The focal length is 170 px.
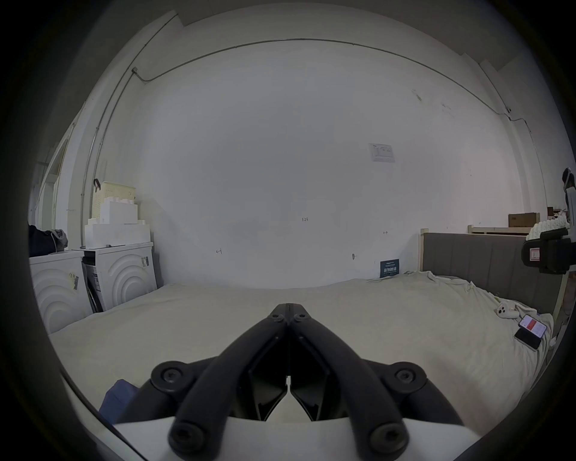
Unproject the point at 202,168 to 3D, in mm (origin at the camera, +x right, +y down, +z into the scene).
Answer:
(-686, -496, 1188)

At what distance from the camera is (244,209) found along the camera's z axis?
1.182m

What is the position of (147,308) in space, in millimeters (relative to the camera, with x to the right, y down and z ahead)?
(-752, 415, 639)

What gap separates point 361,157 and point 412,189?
0.520 metres

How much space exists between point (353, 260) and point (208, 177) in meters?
1.263

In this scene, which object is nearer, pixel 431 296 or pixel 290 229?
pixel 431 296

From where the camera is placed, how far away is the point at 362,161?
115.2 cm

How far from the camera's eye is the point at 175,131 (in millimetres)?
1186

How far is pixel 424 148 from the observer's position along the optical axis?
3.693 feet

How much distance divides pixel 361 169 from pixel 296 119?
640 millimetres

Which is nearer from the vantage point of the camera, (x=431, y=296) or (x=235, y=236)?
(x=431, y=296)

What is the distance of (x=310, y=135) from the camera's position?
115.9cm

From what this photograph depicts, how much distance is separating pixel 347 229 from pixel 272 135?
35.40 inches

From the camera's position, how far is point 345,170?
115.7cm

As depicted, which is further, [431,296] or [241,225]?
[241,225]

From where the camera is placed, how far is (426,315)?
49.2 cm

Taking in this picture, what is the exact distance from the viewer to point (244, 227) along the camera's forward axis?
1183 mm

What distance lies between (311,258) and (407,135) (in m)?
1.398

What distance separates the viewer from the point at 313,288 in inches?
41.71

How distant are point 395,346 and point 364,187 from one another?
1.056 meters

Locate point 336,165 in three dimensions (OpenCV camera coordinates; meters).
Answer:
(0.349, -0.478, 1.159)
